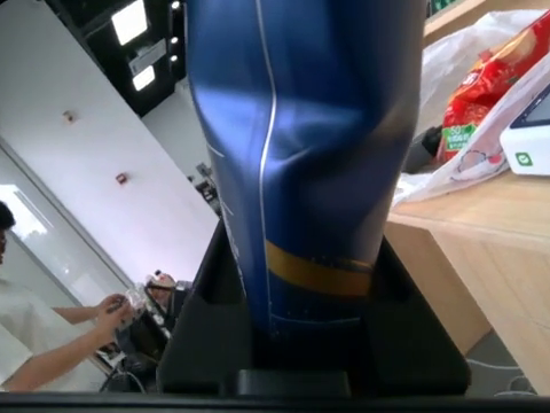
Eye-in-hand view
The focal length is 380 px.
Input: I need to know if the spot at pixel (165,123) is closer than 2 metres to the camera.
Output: no
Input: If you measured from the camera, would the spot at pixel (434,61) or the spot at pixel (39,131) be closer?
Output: the spot at pixel (434,61)
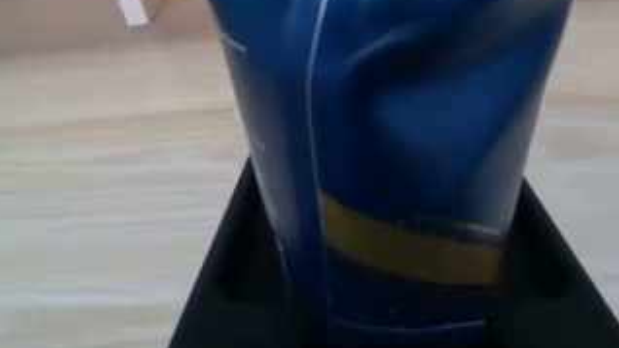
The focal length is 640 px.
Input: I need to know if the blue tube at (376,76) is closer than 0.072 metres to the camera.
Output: yes
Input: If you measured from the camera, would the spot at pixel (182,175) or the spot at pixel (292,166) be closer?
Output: the spot at pixel (292,166)
